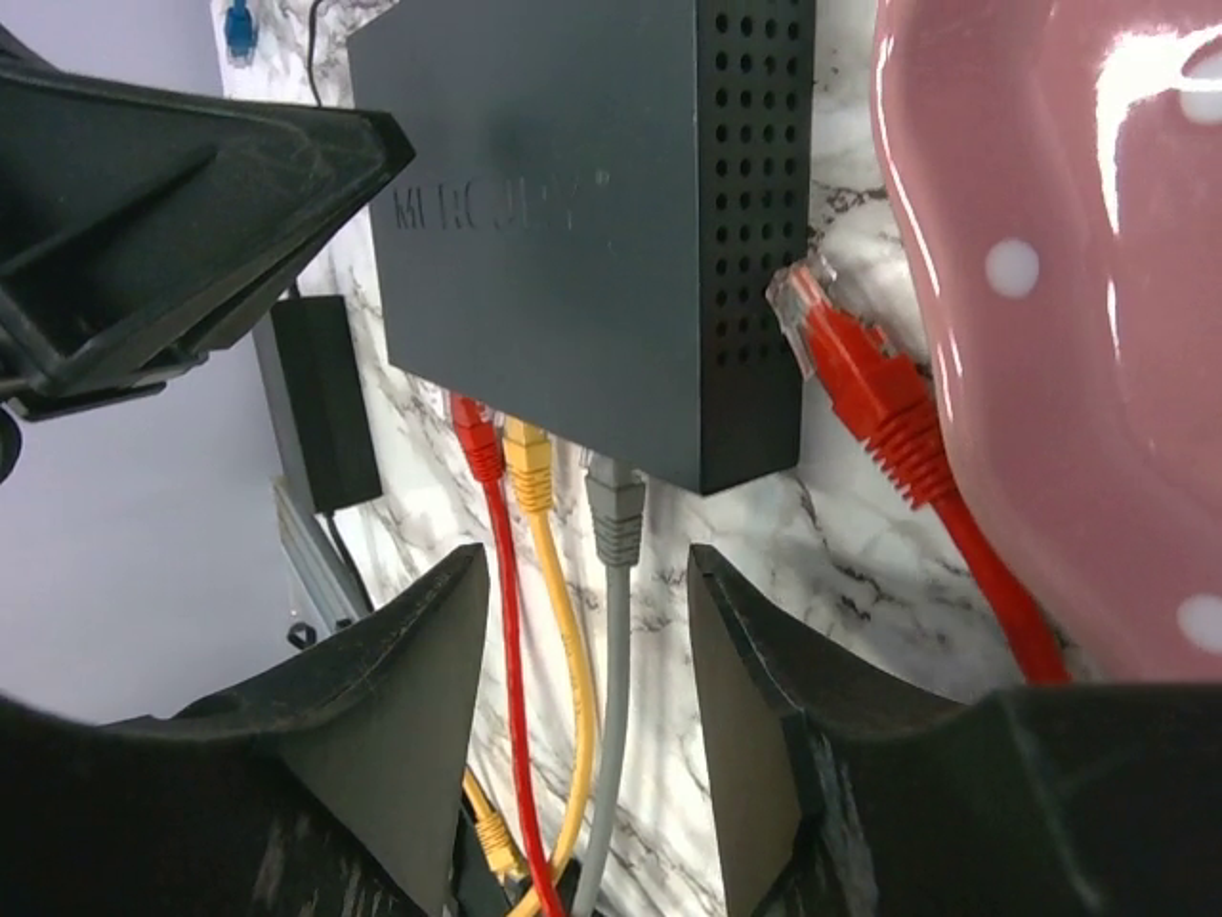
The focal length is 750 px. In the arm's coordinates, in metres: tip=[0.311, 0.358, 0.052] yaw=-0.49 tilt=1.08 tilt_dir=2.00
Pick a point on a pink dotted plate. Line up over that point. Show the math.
Pink dotted plate: at (1051, 128)
Going straight down, the gripper lands at: (717, 523)
Offset right in the image ≈ 0.068 m
Offset up in the image ≈ 0.074 m
Image right, in the arm's axes = (cos(yaw), sin(yaw)) = (cos(-0.49), sin(-0.49)) = (0.882, -0.471)
Image up, in the arm's axes = (-sin(yaw), cos(yaw)) = (0.471, 0.882)
Move = offset right * image right + offset up * image up = 0.068 * (0.882, -0.471) + 0.074 * (0.471, 0.882) = (0.095, 0.033) m
Target = tip + move = (0.311, 0.358) + (0.095, 0.033) = (0.406, 0.391) m
Distance to move = sqrt(0.095^2 + 0.033^2) = 0.101 m
Lined up to begin with (within 0.02 m)? 0.101 >= 0.02, so no
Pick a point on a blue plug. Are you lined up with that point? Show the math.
Blue plug: at (243, 33)
Going straight down, the gripper lands at: (717, 523)
Offset right in the image ≈ -0.355 m
Offset up in the image ≈ 0.163 m
Image right, in the arm's axes = (cos(yaw), sin(yaw)) = (cos(-0.49), sin(-0.49)) = (0.882, -0.471)
Image up, in the arm's axes = (-sin(yaw), cos(yaw)) = (0.471, 0.882)
Move = offset right * image right + offset up * image up = -0.355 * (0.882, -0.471) + 0.163 * (0.471, 0.882) = (-0.236, 0.311) m
Target = tip + move = (0.311, 0.358) + (-0.236, 0.311) = (0.075, 0.669) m
Distance to move = sqrt((-0.236)^2 + 0.311^2) = 0.390 m
Lined up (within 0.02 m)? 0.390 >= 0.02, so no
